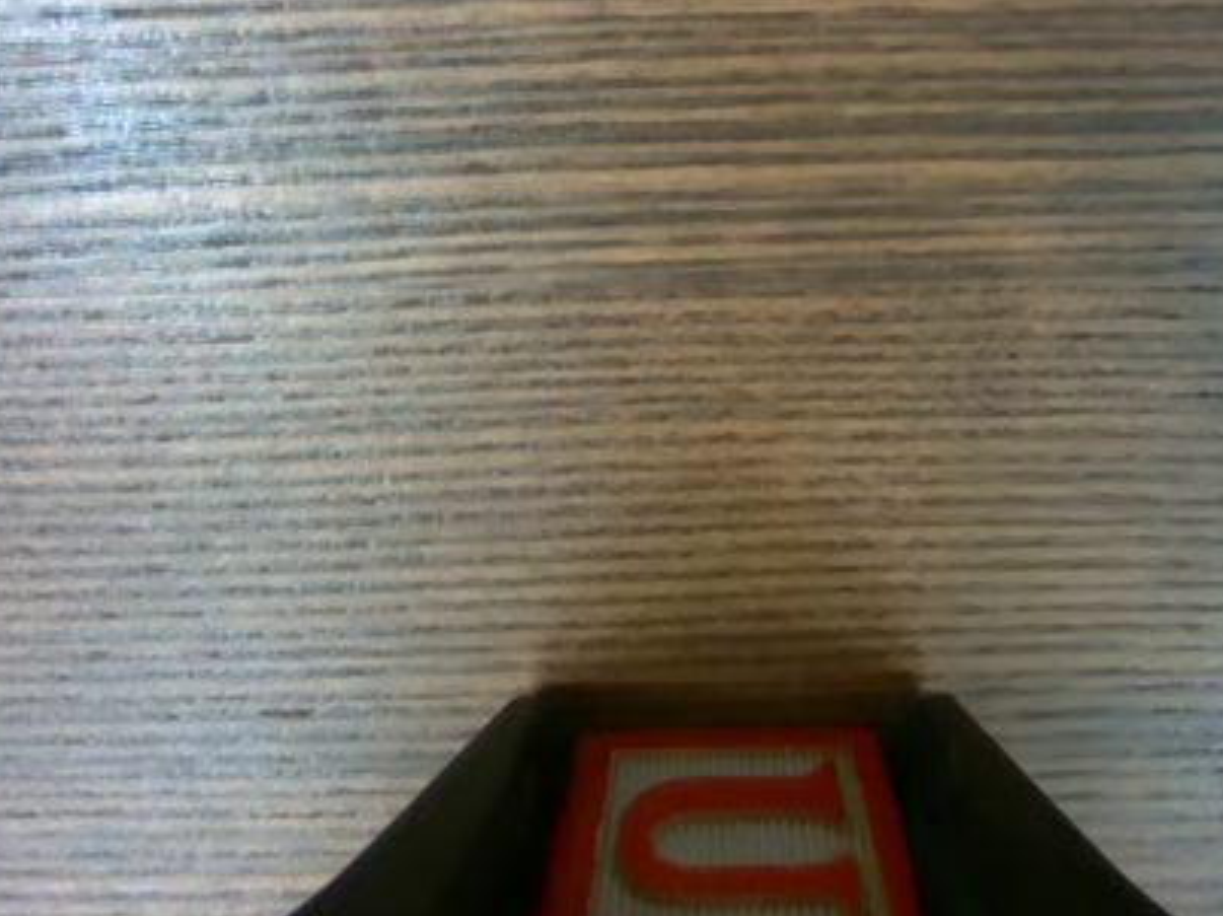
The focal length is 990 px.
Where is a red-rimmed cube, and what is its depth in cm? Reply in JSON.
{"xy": [731, 838], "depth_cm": 8.2}
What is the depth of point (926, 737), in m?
0.088
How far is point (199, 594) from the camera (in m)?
0.094
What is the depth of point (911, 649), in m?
0.097
